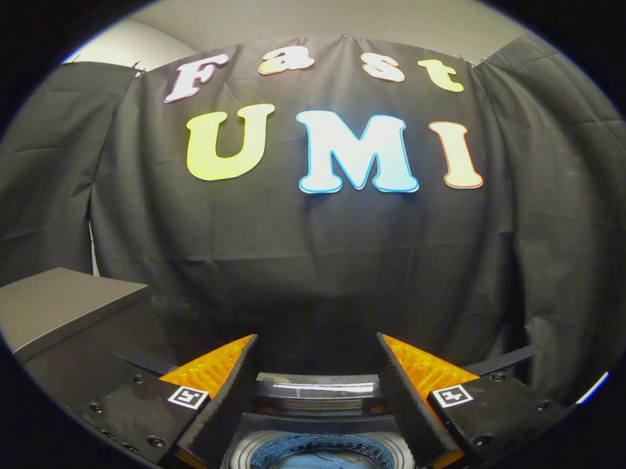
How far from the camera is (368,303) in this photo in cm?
63.2

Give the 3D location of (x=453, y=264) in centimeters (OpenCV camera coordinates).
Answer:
(45.4, 10.6, 65.1)

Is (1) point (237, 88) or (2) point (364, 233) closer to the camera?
(2) point (364, 233)

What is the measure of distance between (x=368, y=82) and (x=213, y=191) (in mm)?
707

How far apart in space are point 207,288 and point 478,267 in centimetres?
91.7

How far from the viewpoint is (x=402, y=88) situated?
26.25 inches

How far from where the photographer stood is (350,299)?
62.7 centimetres

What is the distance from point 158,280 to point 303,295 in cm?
52.2

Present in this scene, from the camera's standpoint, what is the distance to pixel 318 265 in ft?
2.046

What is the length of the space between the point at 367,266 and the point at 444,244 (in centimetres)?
27.0

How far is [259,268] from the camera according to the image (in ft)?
2.078

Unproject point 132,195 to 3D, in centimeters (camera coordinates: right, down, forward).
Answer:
(-66.5, -18.0, 65.9)

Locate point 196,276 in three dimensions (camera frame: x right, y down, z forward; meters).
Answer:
(-0.367, 0.144, 0.658)

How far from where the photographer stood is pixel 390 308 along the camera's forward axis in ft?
2.098

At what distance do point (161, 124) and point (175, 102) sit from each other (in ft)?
0.432

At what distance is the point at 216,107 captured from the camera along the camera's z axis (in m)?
0.685

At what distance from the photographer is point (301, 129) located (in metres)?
0.657

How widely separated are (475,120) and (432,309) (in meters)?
0.865

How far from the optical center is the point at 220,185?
666 millimetres
